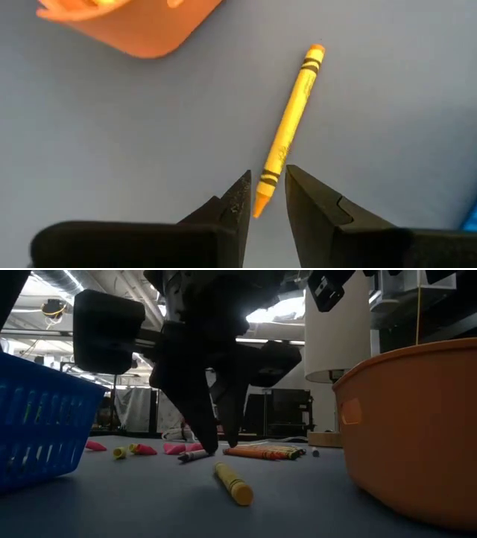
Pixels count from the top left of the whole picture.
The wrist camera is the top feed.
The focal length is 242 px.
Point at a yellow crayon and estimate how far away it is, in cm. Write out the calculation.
Pixel: (289, 131)
Endpoints: (254, 217), (319, 44)
Size in pixels = sqrt((319 - 254)**2 + (217 - 44)**2) = 185 px
Actual size ~ 10.0 cm
Distance from the camera = focal length * actual size / size in pixels = 242 * 10.0 / 185 = 13.1 cm
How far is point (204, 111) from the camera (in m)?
0.136
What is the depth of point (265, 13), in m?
0.139
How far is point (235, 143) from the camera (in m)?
0.134
